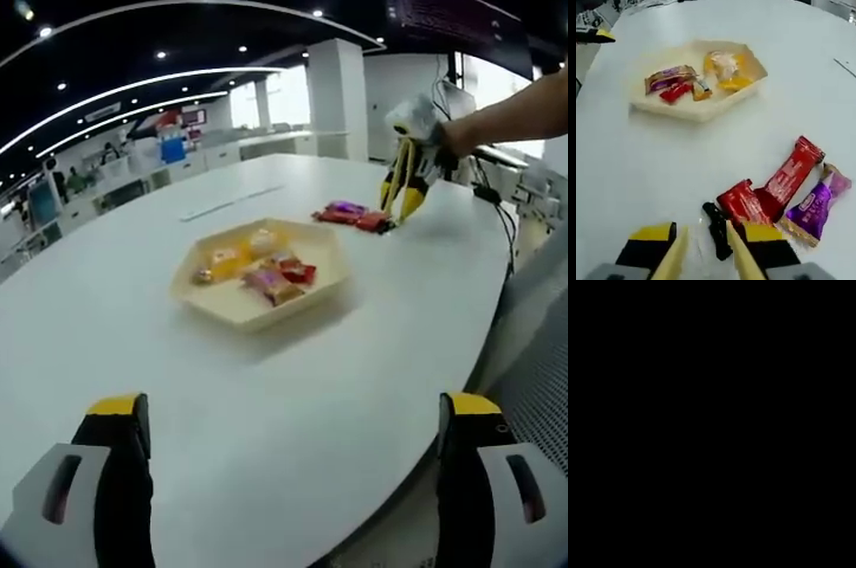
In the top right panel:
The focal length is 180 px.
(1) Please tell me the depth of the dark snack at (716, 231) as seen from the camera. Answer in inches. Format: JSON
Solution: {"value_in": 5.7}
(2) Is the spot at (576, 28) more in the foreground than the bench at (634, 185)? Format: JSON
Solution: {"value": false}
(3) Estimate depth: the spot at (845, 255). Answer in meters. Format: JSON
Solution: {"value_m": 0.119}
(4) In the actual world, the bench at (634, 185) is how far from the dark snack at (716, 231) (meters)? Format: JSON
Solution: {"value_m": 0.103}
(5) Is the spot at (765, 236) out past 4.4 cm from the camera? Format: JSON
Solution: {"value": true}
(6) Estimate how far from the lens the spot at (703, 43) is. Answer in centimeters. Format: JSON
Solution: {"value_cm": 32.7}
